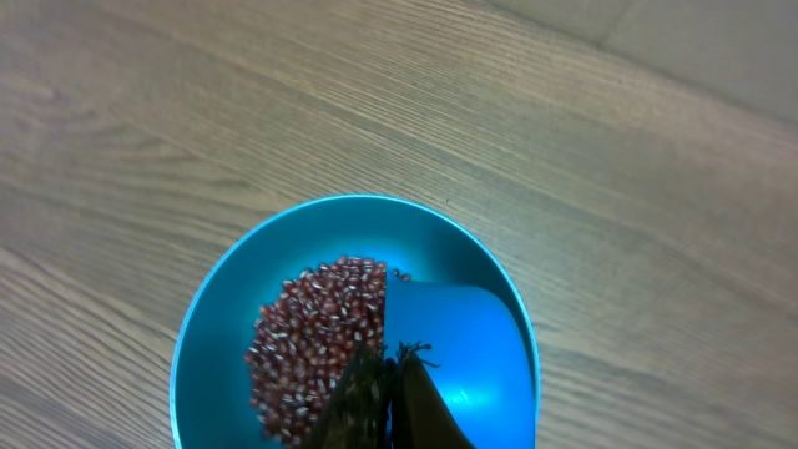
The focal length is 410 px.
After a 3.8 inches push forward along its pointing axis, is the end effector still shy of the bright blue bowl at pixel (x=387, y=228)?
Yes.
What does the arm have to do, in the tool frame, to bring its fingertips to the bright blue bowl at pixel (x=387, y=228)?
Left by 0.2 inches, down by 1.1 inches, forward by 5.4 inches.
